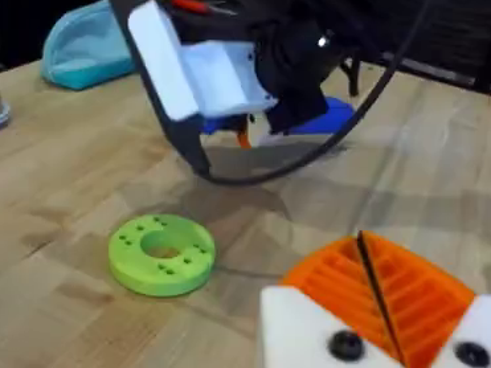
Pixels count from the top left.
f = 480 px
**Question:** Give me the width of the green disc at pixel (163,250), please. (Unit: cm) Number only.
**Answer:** 8.5

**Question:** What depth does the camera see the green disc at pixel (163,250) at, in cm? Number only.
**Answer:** 41.8

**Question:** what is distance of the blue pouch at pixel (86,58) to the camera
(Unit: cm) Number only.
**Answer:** 66.8

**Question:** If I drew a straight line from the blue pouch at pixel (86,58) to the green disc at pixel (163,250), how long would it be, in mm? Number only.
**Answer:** 385

